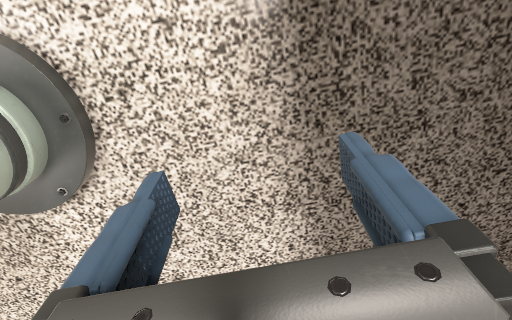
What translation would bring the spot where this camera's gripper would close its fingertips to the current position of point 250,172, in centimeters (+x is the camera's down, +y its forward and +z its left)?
(2.7, 61.8, 1.5)

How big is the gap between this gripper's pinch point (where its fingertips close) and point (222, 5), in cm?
54.9

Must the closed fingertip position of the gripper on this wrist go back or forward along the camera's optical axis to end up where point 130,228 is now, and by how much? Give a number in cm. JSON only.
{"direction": "back", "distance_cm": 4.5}

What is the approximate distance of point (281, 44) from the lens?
62.0cm

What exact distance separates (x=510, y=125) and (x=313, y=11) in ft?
1.992

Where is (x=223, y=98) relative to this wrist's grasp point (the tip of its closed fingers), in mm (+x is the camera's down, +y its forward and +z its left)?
(-159, 520, 79)

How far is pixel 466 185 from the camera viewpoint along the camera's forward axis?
2.650 feet

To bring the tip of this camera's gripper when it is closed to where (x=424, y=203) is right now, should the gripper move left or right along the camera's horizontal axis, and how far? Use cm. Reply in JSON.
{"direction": "right", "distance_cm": 5.3}

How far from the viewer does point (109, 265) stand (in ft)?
0.303

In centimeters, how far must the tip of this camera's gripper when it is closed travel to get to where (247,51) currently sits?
53.6

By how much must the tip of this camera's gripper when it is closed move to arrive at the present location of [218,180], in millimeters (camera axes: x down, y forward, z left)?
(50, 628, 106)

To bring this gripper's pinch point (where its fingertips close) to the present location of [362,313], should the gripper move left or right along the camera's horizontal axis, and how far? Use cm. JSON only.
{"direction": "right", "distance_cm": 2.1}

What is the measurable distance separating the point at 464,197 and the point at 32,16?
1.206 m

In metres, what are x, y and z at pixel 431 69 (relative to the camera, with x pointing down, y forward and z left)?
(-0.215, 0.652, -0.417)

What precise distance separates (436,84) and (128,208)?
0.768 metres

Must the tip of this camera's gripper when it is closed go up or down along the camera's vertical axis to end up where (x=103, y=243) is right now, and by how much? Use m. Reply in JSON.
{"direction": "down", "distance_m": 0.023}

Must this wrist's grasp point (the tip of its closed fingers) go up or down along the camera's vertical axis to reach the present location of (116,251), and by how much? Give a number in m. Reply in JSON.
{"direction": "down", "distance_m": 0.025}

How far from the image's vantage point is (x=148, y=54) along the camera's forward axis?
24.53 inches

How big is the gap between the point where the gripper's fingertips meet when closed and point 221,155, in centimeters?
59.9

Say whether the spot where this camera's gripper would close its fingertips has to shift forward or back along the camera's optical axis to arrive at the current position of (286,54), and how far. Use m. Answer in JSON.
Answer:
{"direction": "forward", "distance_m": 0.476}
